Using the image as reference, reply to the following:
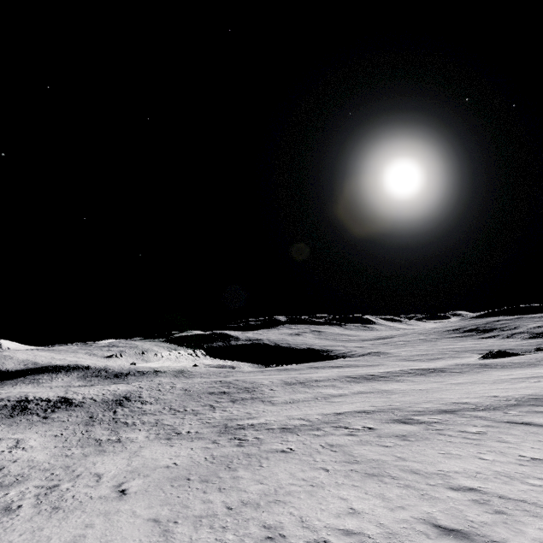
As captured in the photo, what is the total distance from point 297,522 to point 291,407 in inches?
949

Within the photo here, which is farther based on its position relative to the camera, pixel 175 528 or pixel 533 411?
pixel 533 411

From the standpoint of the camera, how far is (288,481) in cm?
1142

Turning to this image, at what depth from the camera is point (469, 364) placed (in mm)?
51819

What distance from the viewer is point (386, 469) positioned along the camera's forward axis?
11288 millimetres

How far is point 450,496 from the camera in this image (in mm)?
8760

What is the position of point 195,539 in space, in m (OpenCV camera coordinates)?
(-2.27, 8.04, 8.13)

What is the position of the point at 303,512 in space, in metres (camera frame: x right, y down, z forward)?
(1.03, 7.87, 8.83)

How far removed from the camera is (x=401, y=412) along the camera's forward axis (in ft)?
69.2

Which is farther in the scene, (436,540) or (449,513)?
(449,513)

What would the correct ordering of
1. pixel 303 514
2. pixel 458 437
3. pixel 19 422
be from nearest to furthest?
pixel 303 514 → pixel 458 437 → pixel 19 422

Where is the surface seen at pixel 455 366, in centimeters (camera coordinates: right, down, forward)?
(3492, 1836, 5182)

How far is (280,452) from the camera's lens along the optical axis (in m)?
15.3

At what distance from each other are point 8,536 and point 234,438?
12.8 metres

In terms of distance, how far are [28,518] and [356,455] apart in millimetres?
14360

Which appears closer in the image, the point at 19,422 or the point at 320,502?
the point at 320,502

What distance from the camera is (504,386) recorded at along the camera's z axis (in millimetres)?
26937

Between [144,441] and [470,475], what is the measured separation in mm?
23938

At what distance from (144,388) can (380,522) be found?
51.9 meters

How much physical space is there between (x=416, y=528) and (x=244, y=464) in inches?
363

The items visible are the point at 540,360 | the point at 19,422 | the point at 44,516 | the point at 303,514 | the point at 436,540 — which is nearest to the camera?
the point at 436,540

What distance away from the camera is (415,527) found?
7.42 metres

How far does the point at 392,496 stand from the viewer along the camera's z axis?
9190 mm
